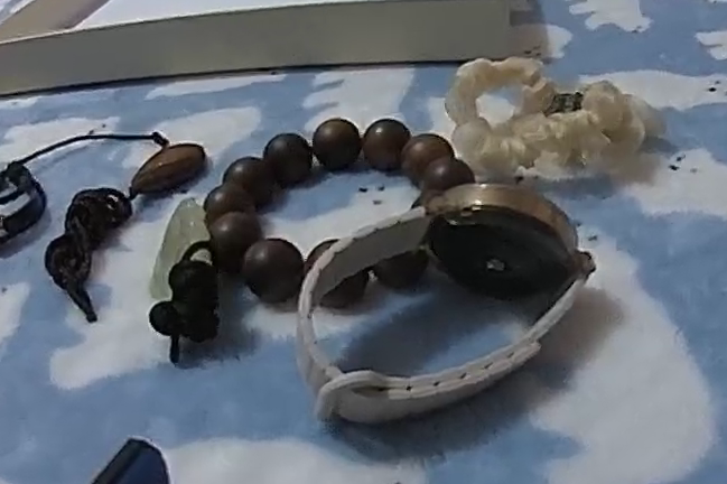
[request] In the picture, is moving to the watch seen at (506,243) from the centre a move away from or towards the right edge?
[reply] Towards
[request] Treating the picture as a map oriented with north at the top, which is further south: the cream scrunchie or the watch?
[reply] The watch
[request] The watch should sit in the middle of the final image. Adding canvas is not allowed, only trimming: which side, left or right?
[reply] Left
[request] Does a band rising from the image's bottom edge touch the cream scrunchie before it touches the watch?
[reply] No
